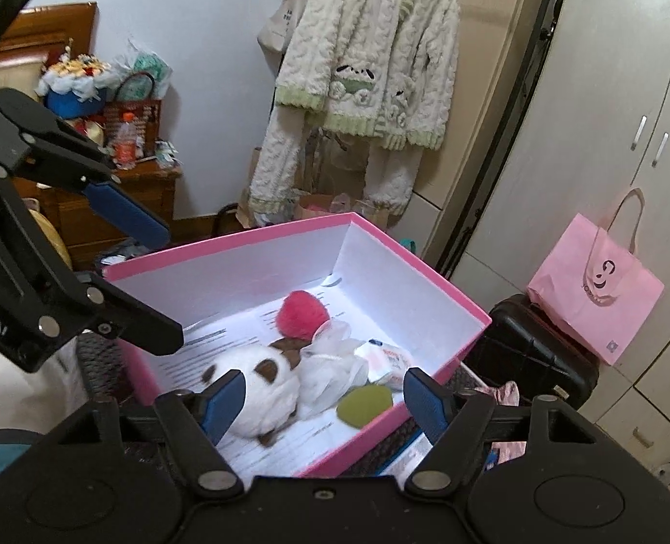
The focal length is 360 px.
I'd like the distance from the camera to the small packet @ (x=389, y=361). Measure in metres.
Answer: 0.332 meters.
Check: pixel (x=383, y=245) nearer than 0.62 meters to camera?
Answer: Yes.
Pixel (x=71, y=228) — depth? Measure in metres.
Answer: 0.890 meters.
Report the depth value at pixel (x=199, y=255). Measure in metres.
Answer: 0.300 meters.
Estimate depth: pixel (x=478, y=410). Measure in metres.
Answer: 0.089 meters.
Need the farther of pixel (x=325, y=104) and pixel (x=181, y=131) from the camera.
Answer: Pixel (x=181, y=131).
